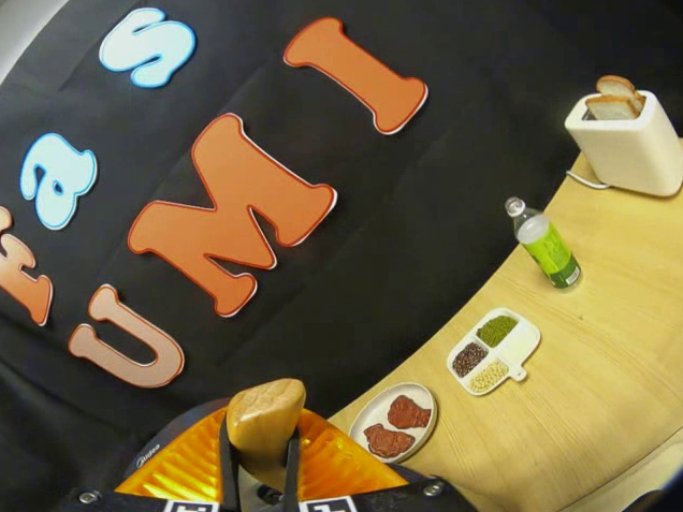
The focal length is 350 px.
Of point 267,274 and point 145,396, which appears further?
point 145,396

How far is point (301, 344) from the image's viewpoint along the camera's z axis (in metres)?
0.756

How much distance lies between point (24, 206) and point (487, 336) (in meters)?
1.107

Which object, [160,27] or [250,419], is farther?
[160,27]

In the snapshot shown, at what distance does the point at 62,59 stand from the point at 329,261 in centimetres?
87.6

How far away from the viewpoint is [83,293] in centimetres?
65.5

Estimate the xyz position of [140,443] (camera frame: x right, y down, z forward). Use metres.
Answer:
(-0.578, 0.684, 0.784)

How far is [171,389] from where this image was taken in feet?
2.501

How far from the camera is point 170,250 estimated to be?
0.654 metres

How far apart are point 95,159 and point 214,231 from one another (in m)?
0.343

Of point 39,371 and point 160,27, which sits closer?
point 160,27

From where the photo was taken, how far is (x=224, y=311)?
71.0 centimetres

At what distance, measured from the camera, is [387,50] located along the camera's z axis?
612mm

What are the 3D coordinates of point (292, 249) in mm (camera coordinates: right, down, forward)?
(-99, -15, 694)

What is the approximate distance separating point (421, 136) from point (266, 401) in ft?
2.256

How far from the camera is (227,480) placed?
0.070 metres

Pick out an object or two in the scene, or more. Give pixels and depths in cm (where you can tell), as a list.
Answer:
- green bottle [547,248]: 47.5 cm
- plate [396,423]: 60.6 cm
- toaster [627,144]

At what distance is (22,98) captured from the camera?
0.500 metres
